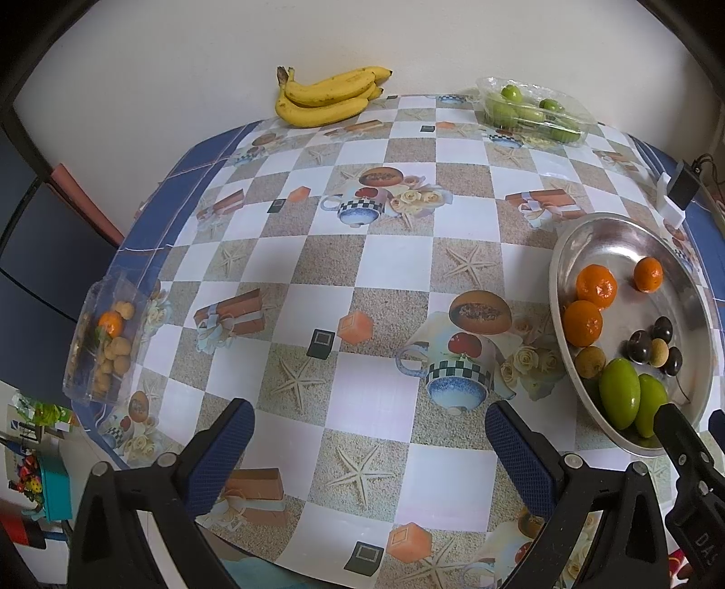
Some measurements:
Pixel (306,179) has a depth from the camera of 33 centimeters.
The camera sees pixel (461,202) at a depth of 26 centimeters.
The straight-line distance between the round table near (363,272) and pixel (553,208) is 23 centimeters.
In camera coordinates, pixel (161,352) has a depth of 27 centimeters.
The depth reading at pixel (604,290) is 17 centimeters.
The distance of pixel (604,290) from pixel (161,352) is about 46 centimeters.
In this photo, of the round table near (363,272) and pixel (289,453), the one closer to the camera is pixel (289,453).
